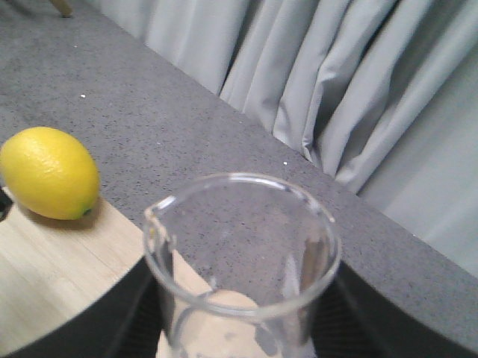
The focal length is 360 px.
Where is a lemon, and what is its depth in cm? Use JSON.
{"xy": [48, 171], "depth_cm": 27.7}
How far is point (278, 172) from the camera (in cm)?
53.2
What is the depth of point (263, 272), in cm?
12.6
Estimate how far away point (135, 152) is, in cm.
44.7
